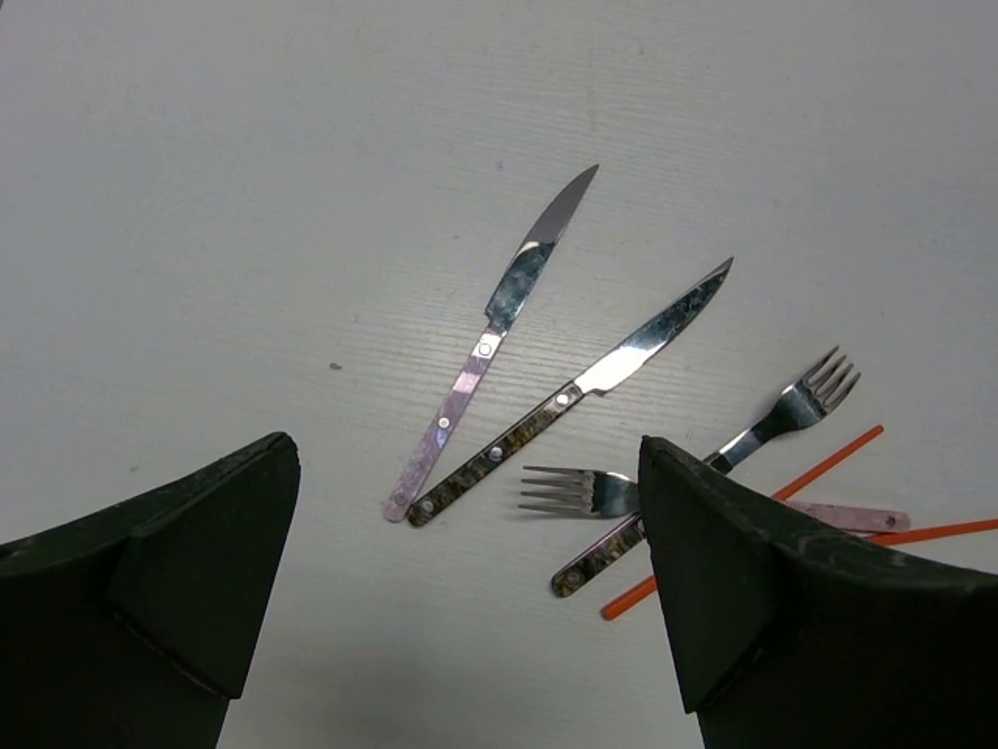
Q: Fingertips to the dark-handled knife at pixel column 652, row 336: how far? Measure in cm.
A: 22.3cm
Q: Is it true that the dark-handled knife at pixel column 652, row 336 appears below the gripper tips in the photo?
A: no
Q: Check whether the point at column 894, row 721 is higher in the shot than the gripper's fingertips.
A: no
